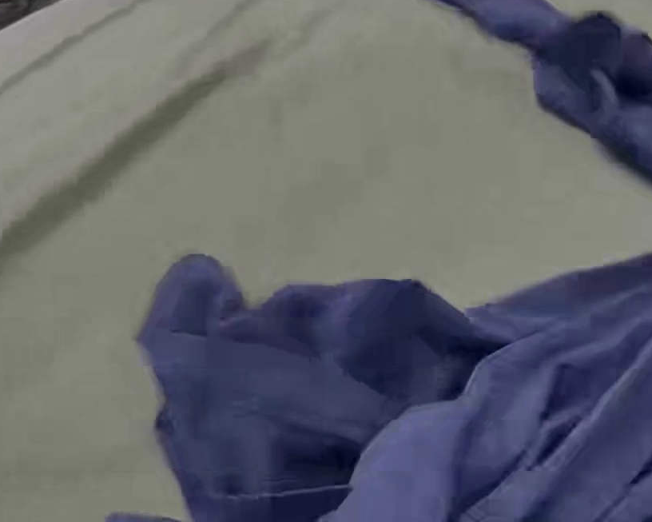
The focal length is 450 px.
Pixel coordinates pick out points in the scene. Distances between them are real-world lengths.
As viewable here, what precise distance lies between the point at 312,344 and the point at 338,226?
0.208 feet

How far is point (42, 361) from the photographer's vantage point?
0.536ft

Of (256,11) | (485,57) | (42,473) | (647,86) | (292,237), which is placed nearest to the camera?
(42,473)

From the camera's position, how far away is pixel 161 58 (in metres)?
0.371

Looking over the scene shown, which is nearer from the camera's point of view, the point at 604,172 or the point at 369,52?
the point at 604,172

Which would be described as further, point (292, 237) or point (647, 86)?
point (647, 86)

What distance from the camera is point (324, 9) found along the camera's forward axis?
0.407m

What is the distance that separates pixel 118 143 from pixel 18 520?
0.733 ft

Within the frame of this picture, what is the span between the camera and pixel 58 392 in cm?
15.2

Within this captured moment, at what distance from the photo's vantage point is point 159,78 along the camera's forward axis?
336 millimetres

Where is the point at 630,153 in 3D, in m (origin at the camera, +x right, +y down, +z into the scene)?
(0.163, -0.068, 0.214)

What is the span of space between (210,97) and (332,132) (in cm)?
10.4

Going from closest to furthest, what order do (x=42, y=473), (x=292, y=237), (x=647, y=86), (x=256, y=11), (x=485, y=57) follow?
(x=42, y=473)
(x=292, y=237)
(x=647, y=86)
(x=485, y=57)
(x=256, y=11)

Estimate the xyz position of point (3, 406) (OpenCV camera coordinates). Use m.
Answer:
(-0.134, 0.051, 0.151)

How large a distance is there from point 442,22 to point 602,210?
0.252 m

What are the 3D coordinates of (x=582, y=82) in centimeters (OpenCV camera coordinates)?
(15.5, -12.1, 24.9)

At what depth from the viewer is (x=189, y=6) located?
1.649 feet

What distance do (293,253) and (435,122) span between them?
0.387ft

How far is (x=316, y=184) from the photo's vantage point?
0.213 m

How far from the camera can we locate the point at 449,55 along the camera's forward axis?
0.307 metres

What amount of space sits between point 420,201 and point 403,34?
0.214 meters

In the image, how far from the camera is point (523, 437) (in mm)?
129

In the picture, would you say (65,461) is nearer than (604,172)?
Yes
